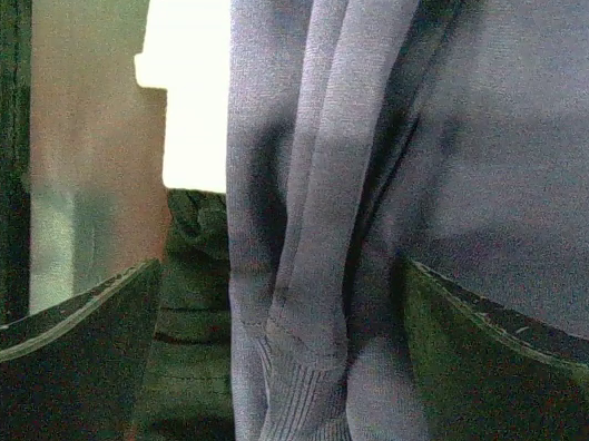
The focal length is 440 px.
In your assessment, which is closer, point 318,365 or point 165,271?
point 318,365

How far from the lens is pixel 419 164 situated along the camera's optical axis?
12.9 cm

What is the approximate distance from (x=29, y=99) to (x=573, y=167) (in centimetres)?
16.2

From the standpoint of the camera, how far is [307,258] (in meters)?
0.128

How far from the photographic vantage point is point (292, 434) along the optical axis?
0.150 m

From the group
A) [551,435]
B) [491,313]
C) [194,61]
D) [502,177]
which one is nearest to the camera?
[551,435]

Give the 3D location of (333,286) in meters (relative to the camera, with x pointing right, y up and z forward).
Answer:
(0.011, -0.019, 0.131)

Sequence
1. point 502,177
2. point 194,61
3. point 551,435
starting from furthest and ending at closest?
point 194,61
point 502,177
point 551,435

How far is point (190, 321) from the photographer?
0.171 meters

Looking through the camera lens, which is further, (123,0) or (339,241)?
(123,0)

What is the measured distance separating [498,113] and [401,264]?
0.051 meters

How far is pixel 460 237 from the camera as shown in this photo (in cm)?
13.1

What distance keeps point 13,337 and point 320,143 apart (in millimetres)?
81

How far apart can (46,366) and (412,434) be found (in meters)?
0.114

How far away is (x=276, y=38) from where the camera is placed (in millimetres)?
123

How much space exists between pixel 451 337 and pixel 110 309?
0.083 metres

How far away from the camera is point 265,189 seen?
0.139 metres

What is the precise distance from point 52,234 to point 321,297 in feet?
0.308

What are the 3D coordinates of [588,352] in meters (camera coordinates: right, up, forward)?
(0.048, -0.022, 0.073)

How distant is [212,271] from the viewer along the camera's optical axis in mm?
171

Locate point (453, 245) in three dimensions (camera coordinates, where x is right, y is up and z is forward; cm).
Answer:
(4.7, -0.7, 13.3)

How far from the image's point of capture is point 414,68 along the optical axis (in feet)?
0.398

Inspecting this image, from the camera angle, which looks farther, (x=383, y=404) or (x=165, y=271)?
(x=165, y=271)
